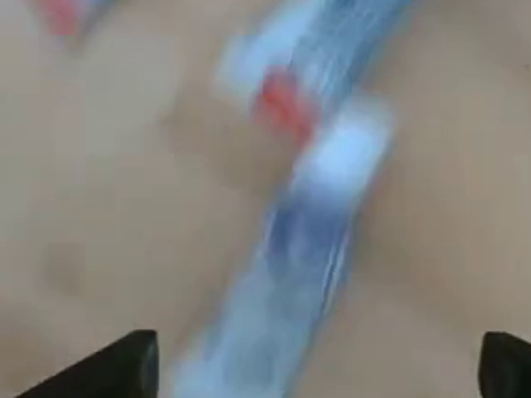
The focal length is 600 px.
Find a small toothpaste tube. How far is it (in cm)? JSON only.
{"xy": [245, 361], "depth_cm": 17.2}
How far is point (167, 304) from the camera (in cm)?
18.5
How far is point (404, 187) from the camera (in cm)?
17.4
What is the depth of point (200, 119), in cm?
17.3
